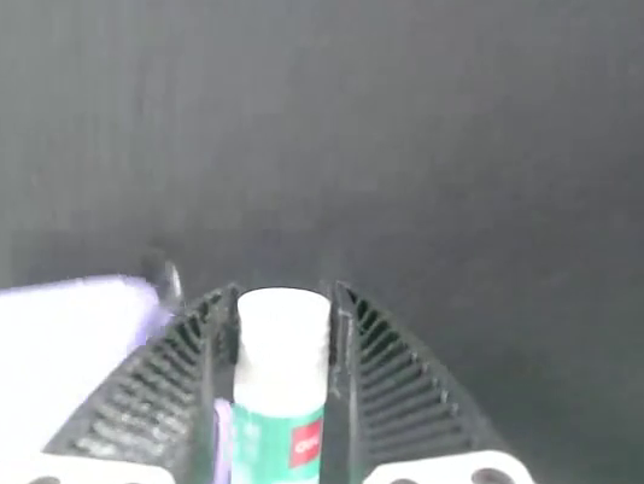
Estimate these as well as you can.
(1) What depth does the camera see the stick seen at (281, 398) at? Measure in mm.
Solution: Roughly 126 mm.
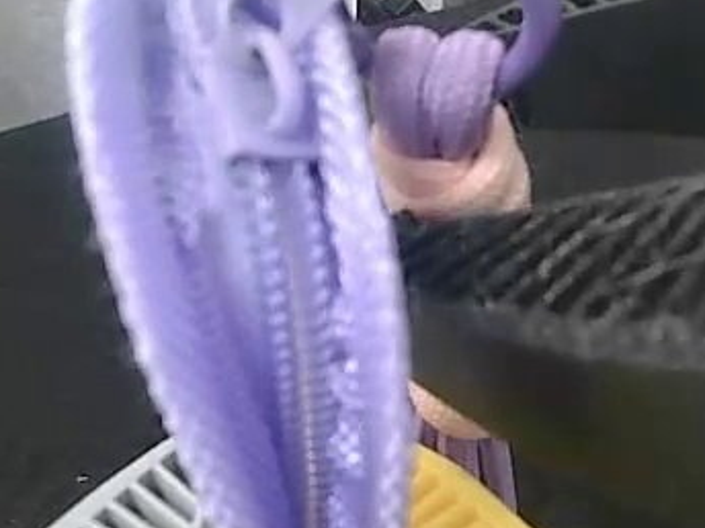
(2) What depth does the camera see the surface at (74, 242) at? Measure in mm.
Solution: Roughly 407 mm.
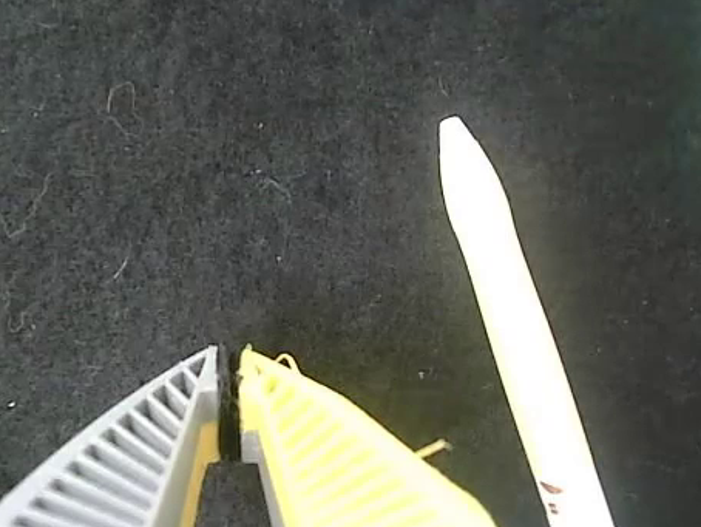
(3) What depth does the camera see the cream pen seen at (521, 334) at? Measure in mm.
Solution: Roughly 157 mm.
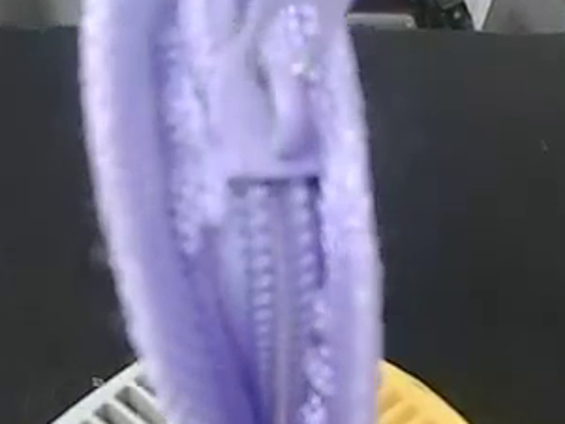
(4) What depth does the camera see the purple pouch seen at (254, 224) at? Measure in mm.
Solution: Roughly 79 mm.
